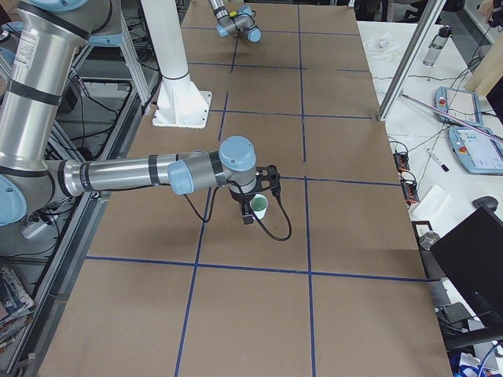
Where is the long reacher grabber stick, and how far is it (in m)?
(475, 126), 1.522 m
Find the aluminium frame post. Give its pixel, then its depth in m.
(432, 13), 1.016 m
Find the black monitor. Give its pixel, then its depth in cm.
(471, 254), 82.4 cm
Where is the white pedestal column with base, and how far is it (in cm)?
(181, 104), 138.3 cm
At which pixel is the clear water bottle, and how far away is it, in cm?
(437, 44), 181.9 cm
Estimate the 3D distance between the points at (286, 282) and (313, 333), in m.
0.172
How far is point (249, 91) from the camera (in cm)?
157.5
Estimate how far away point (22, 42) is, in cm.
52.5
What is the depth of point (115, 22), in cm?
66.0
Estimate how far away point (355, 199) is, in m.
1.184
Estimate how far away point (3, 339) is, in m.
1.484
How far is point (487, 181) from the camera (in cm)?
135.7
